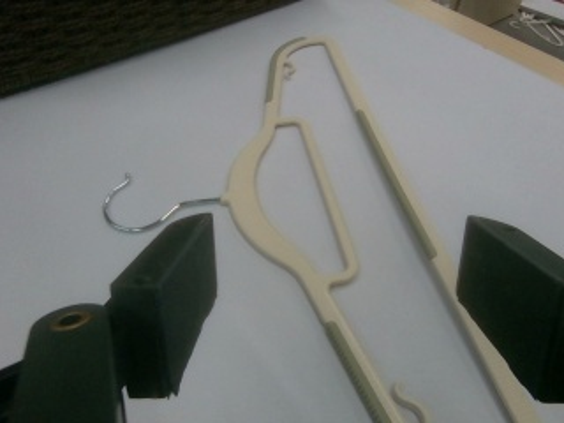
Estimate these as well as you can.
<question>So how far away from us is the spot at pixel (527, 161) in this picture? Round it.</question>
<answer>30 cm</answer>
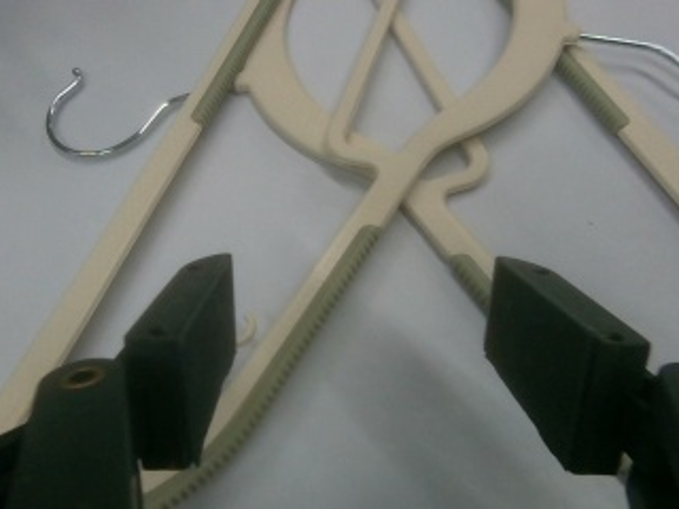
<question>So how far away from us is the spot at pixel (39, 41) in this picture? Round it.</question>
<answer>21 cm</answer>
